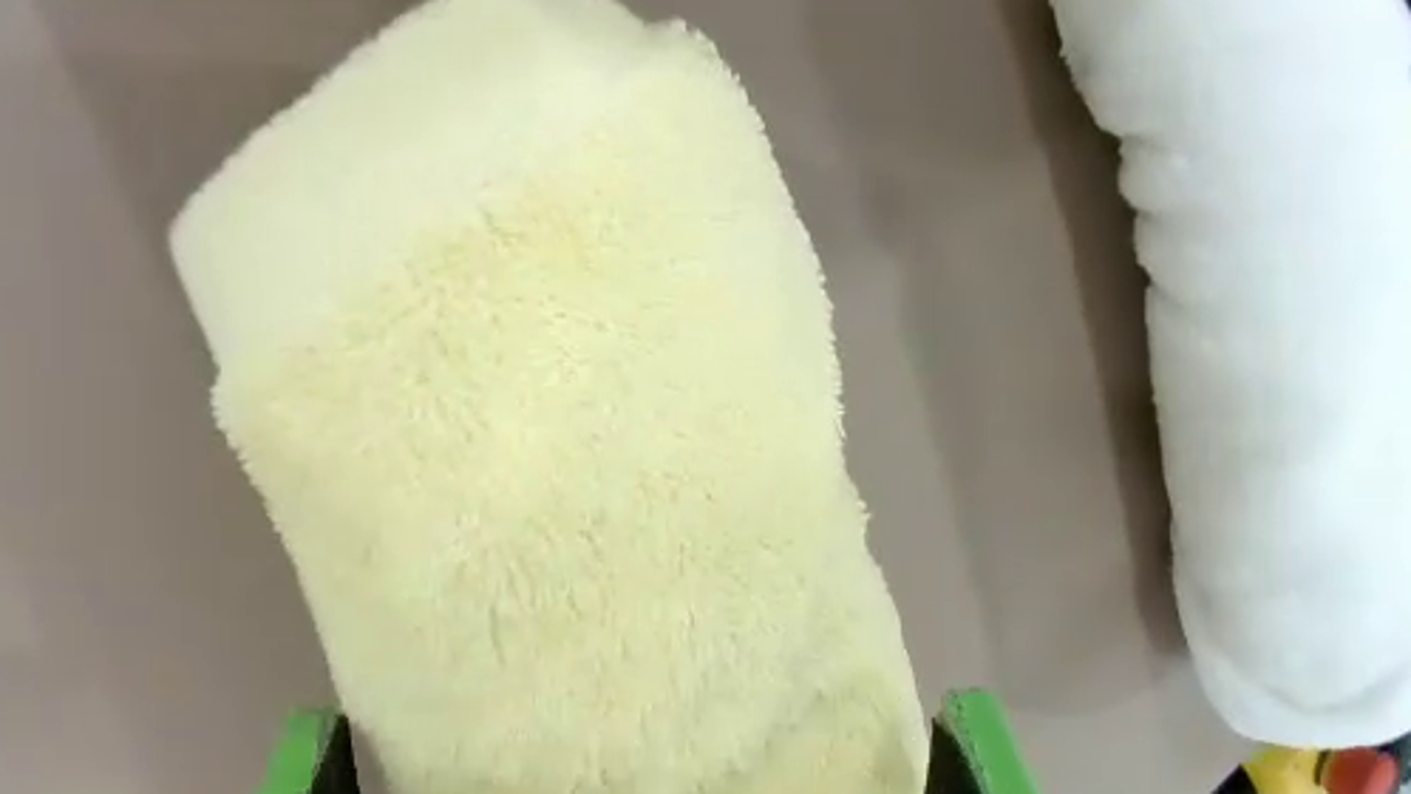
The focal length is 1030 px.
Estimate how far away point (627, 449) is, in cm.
11.6
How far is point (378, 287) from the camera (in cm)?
10.7
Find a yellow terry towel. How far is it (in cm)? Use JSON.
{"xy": [505, 287], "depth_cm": 10.8}
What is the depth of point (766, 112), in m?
0.19
